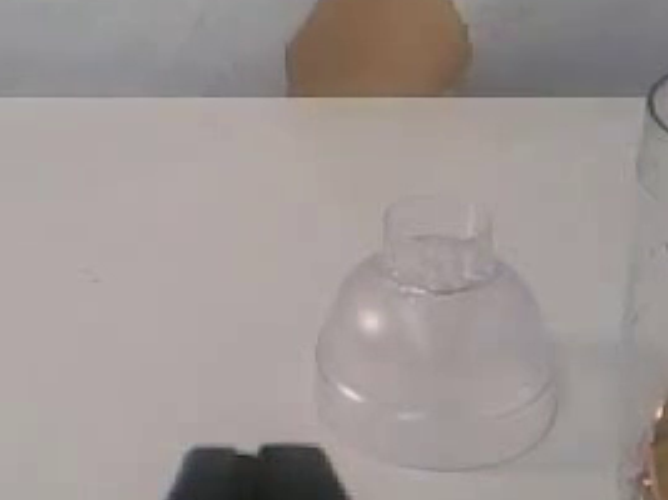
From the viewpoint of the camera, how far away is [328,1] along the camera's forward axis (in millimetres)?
595

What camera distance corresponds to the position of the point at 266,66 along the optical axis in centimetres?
61.4

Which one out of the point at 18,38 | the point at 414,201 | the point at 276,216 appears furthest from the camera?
the point at 18,38

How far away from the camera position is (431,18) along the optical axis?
23.61 inches

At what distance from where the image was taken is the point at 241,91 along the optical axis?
24.46 inches

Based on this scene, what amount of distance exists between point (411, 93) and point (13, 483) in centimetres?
33.2

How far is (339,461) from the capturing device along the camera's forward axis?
0.361m

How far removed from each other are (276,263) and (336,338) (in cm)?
8.5

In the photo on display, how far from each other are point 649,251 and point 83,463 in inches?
6.90

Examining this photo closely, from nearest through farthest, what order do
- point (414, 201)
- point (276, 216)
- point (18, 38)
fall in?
point (414, 201), point (276, 216), point (18, 38)

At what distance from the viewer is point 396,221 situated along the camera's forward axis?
1.345 feet

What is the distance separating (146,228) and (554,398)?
0.183 metres

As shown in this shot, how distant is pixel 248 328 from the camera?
42.1 centimetres

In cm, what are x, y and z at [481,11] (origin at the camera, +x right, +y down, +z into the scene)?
(7.1, -11.6, 59.8)

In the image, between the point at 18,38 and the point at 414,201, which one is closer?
the point at 414,201

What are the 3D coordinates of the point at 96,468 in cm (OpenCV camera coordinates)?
(-6.9, 6.4, 35.8)

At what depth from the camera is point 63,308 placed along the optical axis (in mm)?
434

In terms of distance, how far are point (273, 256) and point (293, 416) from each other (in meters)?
0.099

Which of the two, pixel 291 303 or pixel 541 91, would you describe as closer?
pixel 291 303

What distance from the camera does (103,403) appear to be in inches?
15.15

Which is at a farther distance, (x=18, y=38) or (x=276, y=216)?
(x=18, y=38)

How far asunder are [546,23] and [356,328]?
0.927ft

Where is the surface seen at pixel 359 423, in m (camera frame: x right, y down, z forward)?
(0.007, 0.051, 0.366)
